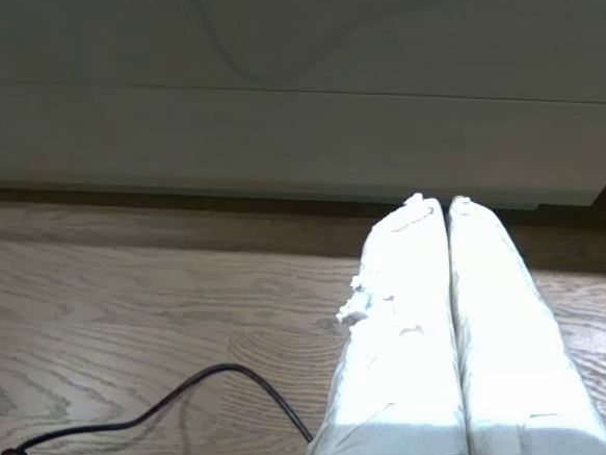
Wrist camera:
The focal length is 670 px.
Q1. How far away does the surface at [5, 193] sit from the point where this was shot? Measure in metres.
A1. 1.020

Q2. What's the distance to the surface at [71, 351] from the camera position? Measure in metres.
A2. 0.927

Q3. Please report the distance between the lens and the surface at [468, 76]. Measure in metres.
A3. 0.550

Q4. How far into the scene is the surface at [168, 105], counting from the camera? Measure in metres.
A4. 0.662

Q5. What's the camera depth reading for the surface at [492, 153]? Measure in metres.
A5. 0.685

